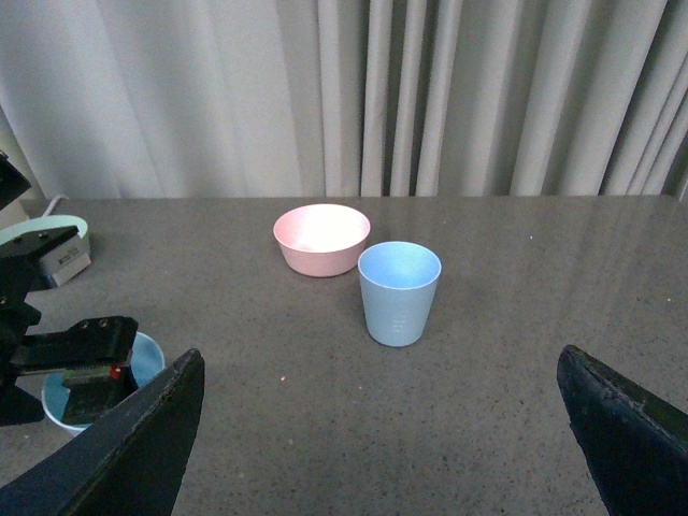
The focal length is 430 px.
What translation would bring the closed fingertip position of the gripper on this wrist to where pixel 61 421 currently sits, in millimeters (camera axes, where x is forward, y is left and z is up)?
(161, 182, -75)

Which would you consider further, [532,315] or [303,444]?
[532,315]

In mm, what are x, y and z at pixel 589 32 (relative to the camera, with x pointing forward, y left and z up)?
(564, -327, 307)

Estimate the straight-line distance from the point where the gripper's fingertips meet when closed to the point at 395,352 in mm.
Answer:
325

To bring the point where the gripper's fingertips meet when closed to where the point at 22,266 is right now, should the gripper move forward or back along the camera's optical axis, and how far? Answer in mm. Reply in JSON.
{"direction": "forward", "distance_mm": 159}

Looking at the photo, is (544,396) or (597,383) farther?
(544,396)

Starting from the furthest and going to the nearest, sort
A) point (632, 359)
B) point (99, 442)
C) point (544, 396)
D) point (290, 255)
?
point (290, 255)
point (632, 359)
point (544, 396)
point (99, 442)

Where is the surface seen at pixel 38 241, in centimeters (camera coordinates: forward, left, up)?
(27.4, 19.8, 1.4)

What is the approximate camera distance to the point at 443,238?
23.70 inches

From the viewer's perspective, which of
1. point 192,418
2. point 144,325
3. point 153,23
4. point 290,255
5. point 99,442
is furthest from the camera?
point 153,23

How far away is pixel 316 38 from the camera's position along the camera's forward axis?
1.880 feet

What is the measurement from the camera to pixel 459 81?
1.985 feet

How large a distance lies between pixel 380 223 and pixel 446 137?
16.9 centimetres

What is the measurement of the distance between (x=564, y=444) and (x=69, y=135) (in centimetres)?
78.1

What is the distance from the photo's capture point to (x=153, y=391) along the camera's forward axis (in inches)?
3.20

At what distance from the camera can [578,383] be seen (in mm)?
92

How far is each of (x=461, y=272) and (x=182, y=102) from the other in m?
0.477

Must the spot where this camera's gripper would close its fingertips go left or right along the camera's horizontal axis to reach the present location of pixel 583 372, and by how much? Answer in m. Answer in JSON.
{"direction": "right", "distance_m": 0.043}

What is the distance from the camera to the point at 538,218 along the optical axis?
646 mm

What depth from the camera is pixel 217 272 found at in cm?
53.6

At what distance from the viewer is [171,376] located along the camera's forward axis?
86mm

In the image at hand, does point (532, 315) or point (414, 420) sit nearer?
point (414, 420)

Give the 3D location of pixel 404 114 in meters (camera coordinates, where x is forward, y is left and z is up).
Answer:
(0.622, -0.088, 0.216)

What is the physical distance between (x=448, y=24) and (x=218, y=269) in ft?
1.407

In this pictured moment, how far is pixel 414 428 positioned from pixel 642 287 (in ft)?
1.144

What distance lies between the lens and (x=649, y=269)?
529 mm

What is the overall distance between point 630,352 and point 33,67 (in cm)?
84.0
